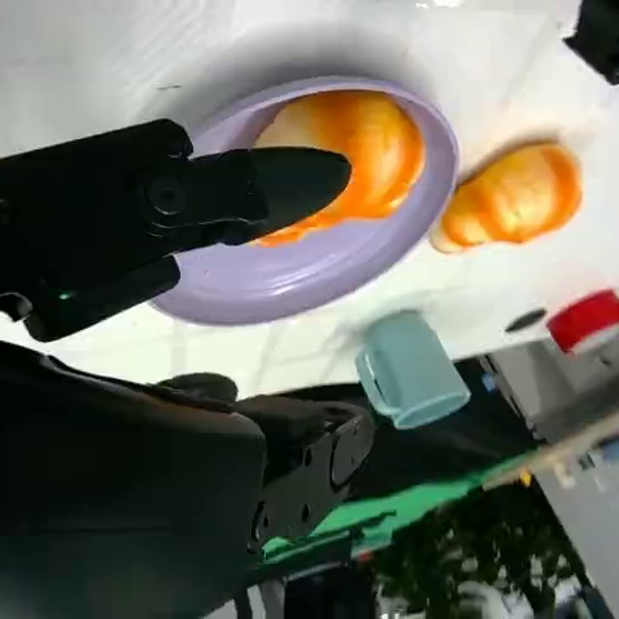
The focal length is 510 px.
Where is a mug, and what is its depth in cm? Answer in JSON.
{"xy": [412, 368], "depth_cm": 46.5}
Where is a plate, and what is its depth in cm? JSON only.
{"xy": [289, 276], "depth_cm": 35.8}
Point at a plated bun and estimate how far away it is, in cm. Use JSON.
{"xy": [360, 143], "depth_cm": 22.6}
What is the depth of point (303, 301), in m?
0.369
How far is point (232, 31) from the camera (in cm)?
20.3
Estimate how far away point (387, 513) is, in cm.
108.3
